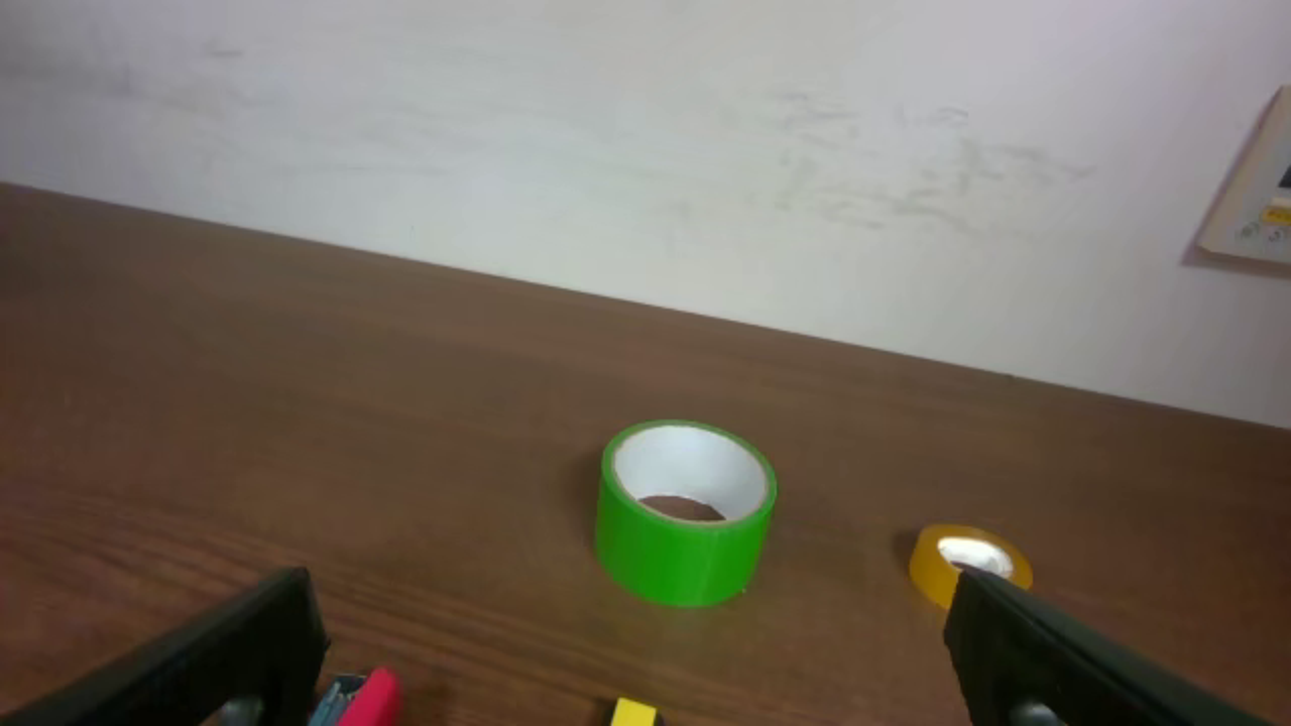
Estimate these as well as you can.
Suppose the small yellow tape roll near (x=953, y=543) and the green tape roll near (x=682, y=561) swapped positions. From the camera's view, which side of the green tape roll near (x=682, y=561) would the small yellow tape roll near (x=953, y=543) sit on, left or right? left
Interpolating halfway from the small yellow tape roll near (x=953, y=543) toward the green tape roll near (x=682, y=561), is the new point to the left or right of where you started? left
